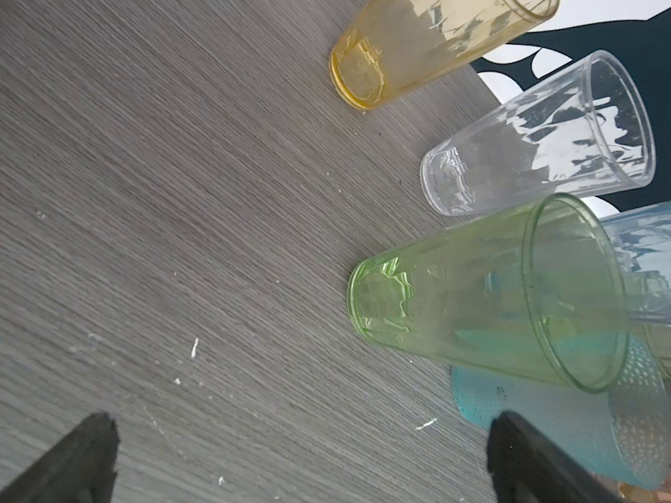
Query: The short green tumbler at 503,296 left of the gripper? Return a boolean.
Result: False
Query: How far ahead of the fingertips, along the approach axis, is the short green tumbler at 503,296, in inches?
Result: 3.1 inches.
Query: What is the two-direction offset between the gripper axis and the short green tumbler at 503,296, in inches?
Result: Right 3.7 inches / down 0.8 inches.
